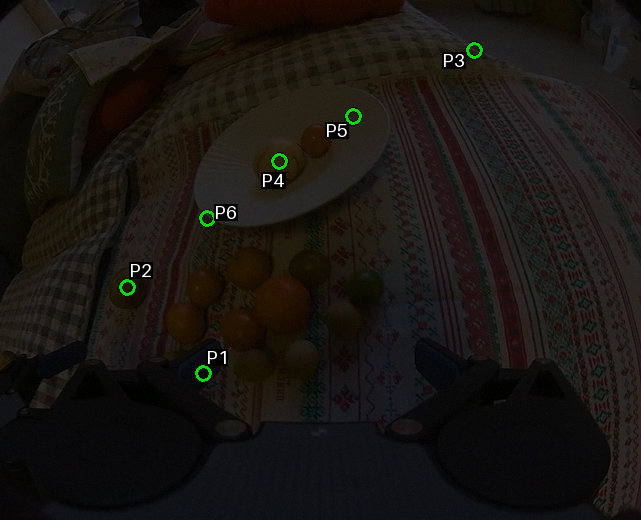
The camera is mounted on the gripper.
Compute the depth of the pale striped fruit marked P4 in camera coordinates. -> 274 millimeters
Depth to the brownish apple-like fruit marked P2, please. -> 286 millimeters
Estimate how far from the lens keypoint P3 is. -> 286 millimeters
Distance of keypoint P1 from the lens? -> 107 millimeters
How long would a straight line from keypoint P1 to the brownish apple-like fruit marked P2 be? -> 246 millimeters
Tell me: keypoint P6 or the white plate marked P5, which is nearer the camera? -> the white plate marked P5
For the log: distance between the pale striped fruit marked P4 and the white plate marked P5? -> 94 millimeters
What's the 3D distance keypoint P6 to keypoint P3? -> 431 millimeters
